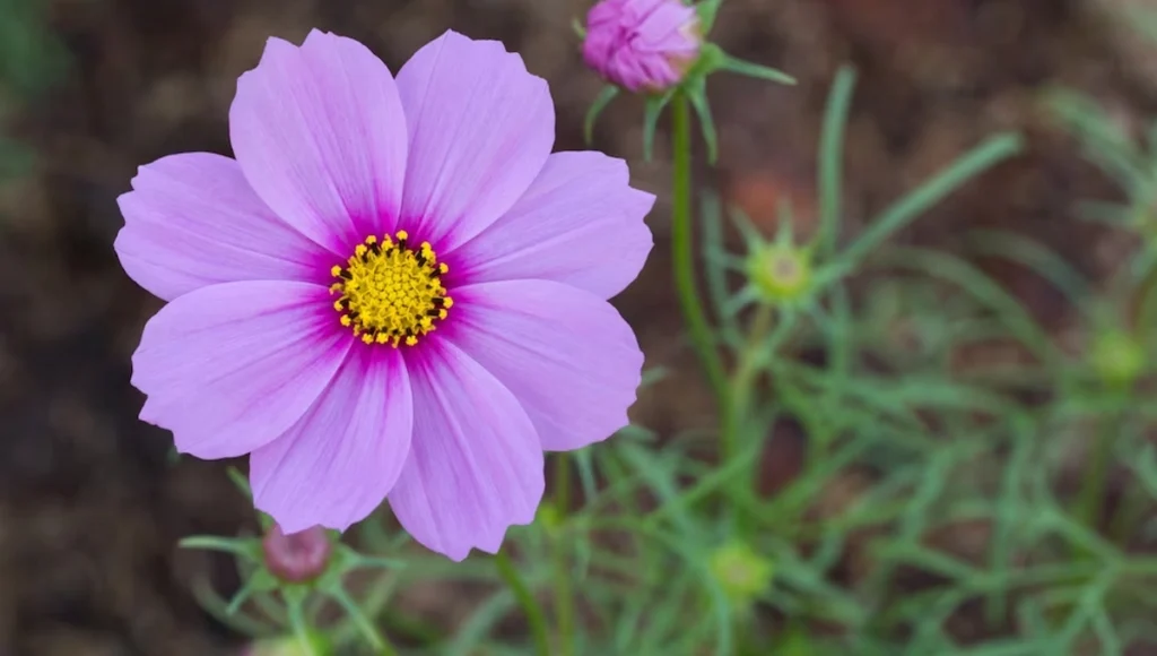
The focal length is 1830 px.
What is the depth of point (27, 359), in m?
0.414
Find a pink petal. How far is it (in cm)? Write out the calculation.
Pixel: (322, 137)
Endpoints: (287, 42), (356, 241)
Apparent size = sqrt((356 - 287)^2 + (241 - 42)^2) = 211 px
Real size: about 2.7 cm
Depth = focal length * real size / apparent size = 1830 * 2.7 / 211 = 23.4 cm
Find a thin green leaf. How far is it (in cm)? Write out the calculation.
Pixel: (833, 158)
Endpoints: (824, 253), (845, 66)
Apparent size = sqrt((845 - 824)^2 + (253 - 66)^2) = 188 px
Real size: about 3.1 cm
Depth = focal length * real size / apparent size = 1830 * 3.1 / 188 = 30.2 cm
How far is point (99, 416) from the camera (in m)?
0.410
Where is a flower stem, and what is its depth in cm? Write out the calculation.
Pixel: (688, 273)
Endpoints: (675, 95), (723, 460)
Apparent size = sqrt((723 - 675)^2 + (460 - 95)^2) = 368 px
Real size: about 5.2 cm
Depth = focal length * real size / apparent size = 1830 * 5.2 / 368 = 25.9 cm
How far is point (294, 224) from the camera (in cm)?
23.4
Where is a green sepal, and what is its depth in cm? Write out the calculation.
Pixel: (704, 114)
Endpoints: (694, 78), (714, 165)
Apparent size = sqrt((714 - 694)^2 + (165 - 78)^2) = 89 px
Real size: about 1.2 cm
Depth = focal length * real size / apparent size = 1830 * 1.2 / 89 = 24.7 cm
